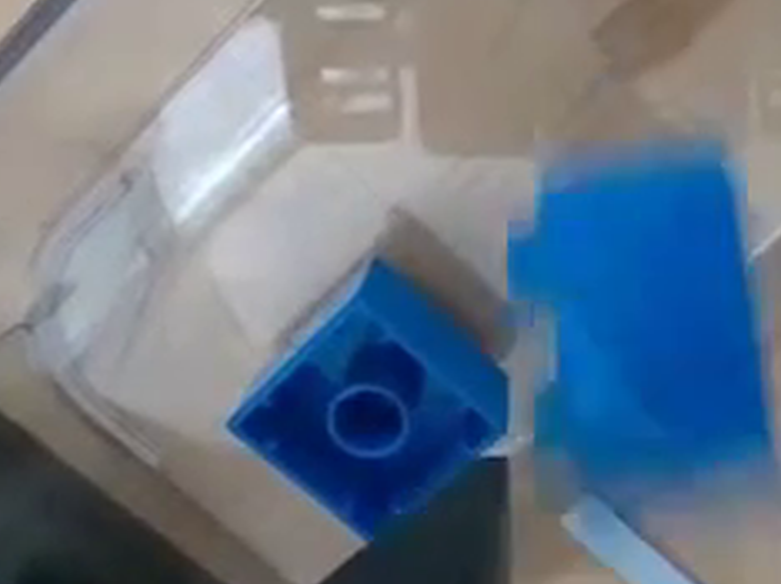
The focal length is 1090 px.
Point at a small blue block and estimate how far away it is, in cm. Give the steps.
Location: (395, 408)
Opposite edges: (304, 487), (455, 327)
Apparent span = √((455 − 304)² + (487 − 327)²) = 220 px
Physical span ≈ 3.7 cm
Distance = focal length × physical span / apparent span = 1090 × 3.7 / 220 = 18.3 cm
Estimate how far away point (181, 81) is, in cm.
17.5
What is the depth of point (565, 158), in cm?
17.8
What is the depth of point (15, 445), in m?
0.199
